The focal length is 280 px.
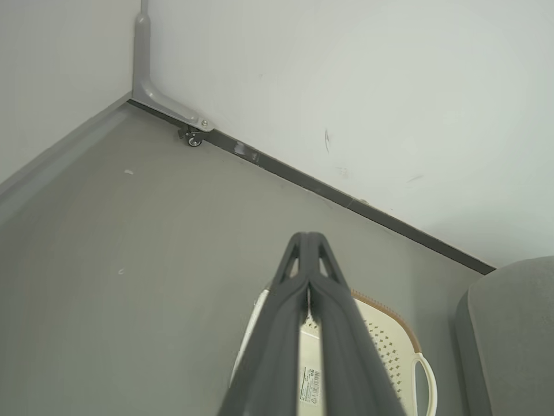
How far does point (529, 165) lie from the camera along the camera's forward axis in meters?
0.66

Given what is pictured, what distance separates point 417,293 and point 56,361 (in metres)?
0.83

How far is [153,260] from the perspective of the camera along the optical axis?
60.5 centimetres

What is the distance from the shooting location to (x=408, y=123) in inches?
27.35

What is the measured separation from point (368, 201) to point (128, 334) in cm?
71.7

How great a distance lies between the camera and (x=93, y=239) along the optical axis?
0.59 m

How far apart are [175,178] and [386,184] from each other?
59.7cm

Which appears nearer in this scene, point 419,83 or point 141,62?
point 419,83

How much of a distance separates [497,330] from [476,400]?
16.5 cm

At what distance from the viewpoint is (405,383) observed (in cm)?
45.5

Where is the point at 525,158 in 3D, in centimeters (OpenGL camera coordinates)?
(64.8, 13.4, -64.9)

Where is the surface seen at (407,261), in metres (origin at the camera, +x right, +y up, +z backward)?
(0.425, -0.174, -0.863)

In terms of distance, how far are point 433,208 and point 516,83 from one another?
1.299 feet

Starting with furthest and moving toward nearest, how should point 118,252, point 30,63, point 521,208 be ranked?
1. point 521,208
2. point 118,252
3. point 30,63

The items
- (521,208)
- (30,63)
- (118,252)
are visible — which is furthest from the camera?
(521,208)

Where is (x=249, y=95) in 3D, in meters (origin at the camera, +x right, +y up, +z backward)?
(-0.072, 0.301, -0.774)

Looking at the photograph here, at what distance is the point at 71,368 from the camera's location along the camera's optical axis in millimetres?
445

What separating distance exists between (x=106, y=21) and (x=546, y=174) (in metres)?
1.10

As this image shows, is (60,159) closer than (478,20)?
No

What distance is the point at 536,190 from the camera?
0.69 m

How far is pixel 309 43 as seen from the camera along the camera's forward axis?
0.65 metres

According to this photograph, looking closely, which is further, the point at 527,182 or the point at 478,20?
the point at 527,182

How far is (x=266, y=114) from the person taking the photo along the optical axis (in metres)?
0.80
